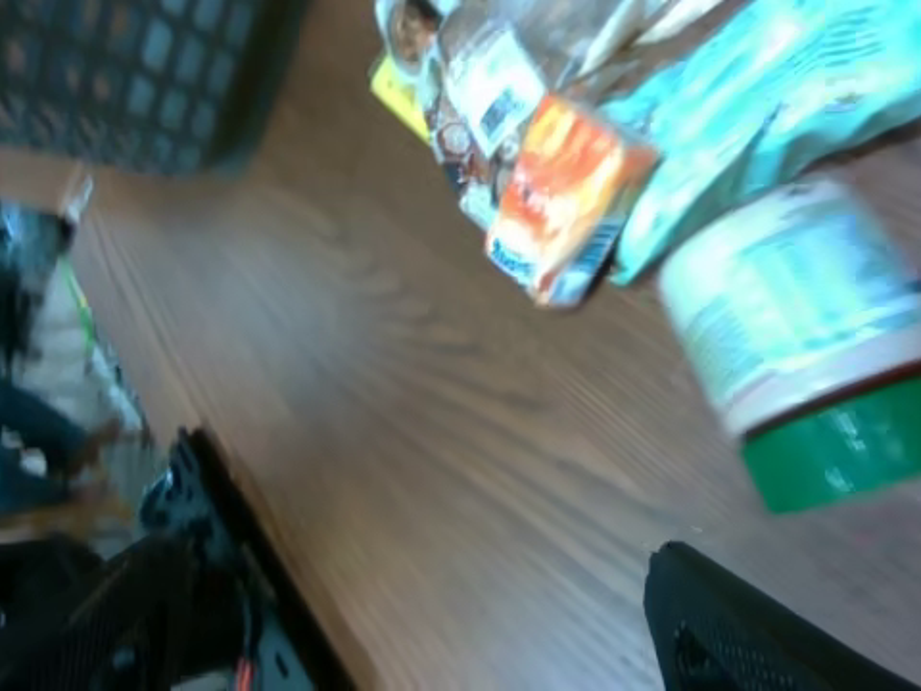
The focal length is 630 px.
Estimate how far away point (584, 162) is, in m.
0.23
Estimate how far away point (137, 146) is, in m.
0.42
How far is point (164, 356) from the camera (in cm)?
55.0
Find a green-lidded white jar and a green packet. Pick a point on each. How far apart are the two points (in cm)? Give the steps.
Green-lidded white jar: at (858, 404), depth ≈ 15.4 cm
Green packet: at (816, 73), depth ≈ 19.0 cm
Offset in the image plane ≈ 9.9 cm
Depth offset = 19.0 - 15.4 = 3.6 cm
Total distance = sqrt(offset in the image plane^2 + depth offset^2) = sqrt(9.9^2 + 3.6^2) = 10.5 cm
